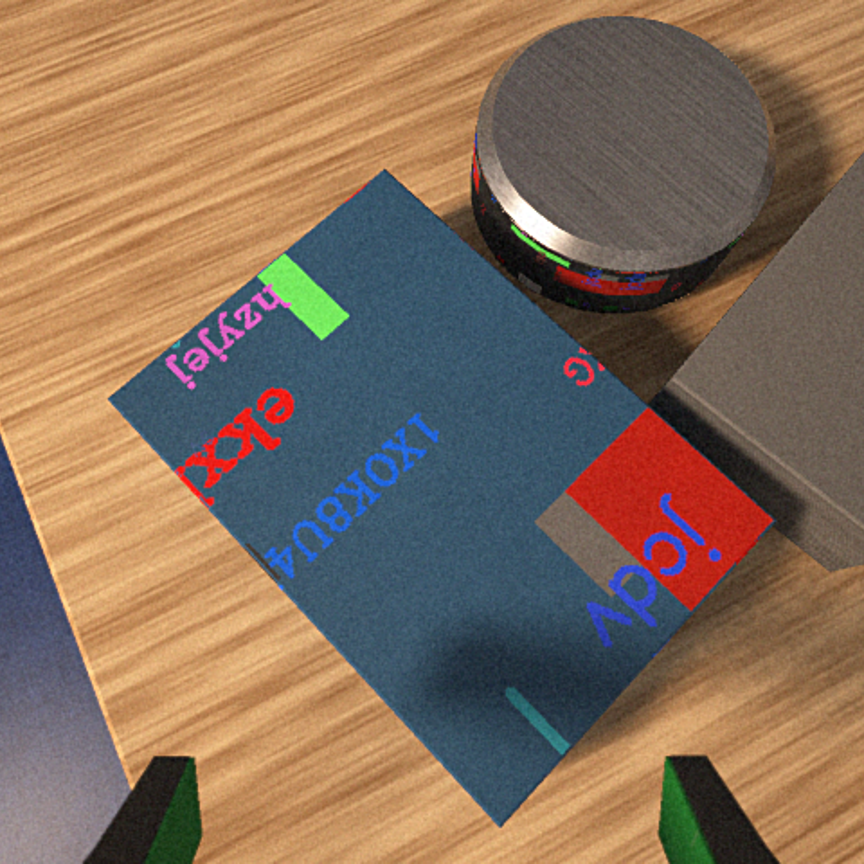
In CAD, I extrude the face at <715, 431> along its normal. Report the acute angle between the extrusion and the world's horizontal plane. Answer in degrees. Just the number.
0
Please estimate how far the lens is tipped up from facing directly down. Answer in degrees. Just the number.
17
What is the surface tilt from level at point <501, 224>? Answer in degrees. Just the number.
90
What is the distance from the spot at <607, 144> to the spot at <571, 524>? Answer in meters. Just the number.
0.108
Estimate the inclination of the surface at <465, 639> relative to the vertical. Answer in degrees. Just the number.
90
